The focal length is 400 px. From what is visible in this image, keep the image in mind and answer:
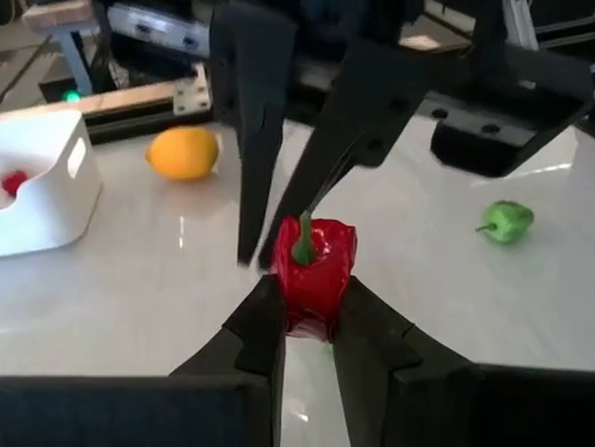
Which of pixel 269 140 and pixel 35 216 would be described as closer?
pixel 269 140

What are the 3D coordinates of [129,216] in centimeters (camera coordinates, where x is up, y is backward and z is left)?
(0.7, -39.9, 17.2)

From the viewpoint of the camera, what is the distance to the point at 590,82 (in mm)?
132

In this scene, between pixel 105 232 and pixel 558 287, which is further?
pixel 105 232

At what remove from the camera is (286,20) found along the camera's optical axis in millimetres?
126

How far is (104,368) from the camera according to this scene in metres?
0.27

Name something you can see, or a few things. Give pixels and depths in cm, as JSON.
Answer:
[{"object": "small red pepper", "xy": [312, 268], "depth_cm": 9.6}]

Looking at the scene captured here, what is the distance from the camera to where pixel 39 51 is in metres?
3.66

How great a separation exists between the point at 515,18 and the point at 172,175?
470 millimetres

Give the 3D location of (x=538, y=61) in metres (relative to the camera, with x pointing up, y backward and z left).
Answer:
(0.052, -0.133, -0.077)

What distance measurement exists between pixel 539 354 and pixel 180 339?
241 mm

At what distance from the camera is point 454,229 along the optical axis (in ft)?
1.16

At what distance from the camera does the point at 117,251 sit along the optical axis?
0.36m

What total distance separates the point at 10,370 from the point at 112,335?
0.07 m

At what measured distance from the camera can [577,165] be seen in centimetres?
41.0

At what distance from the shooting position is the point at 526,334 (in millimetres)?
275

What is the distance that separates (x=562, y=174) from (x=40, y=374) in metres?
0.48

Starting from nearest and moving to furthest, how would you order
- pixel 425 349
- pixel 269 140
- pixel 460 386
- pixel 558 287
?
pixel 460 386 → pixel 425 349 → pixel 269 140 → pixel 558 287
